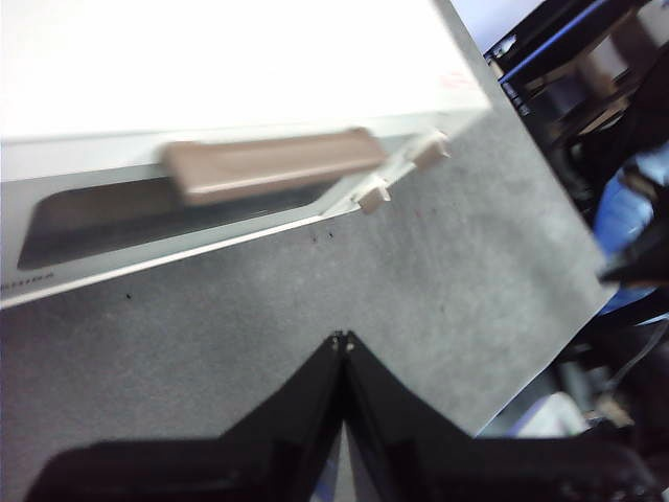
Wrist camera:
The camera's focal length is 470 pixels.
Give a pixel on the oven, and its distance along the optical axis in m. -> [210, 63], 0.214 meters
How far is the point at [618, 463] from the point at [136, 329], in m? -> Approximately 0.344 meters.
